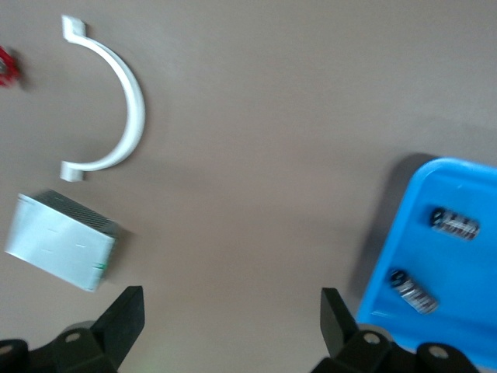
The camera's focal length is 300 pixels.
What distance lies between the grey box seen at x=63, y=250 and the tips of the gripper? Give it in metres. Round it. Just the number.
0.35

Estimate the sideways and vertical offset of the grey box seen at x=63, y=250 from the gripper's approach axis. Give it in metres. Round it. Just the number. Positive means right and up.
-0.25, -0.04

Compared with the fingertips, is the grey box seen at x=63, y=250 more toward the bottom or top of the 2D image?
top

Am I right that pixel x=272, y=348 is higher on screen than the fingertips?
no

